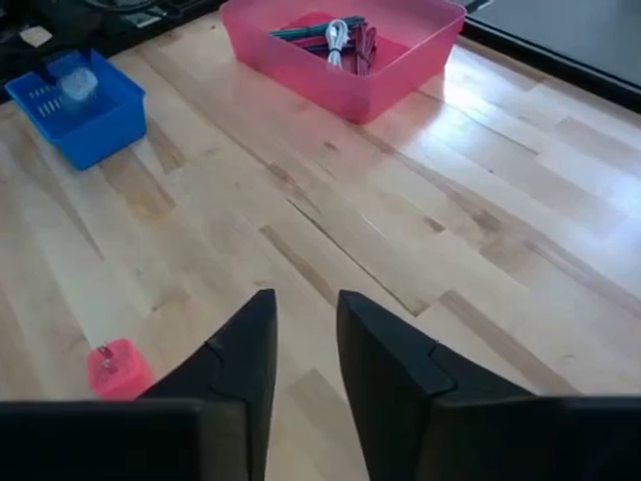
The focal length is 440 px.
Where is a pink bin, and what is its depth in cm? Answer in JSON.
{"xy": [418, 24], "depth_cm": 54.3}
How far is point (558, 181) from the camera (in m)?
0.41
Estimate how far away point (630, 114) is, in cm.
46.0
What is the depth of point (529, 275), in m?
0.36
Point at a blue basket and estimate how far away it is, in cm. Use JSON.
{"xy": [92, 131], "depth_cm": 46.1}
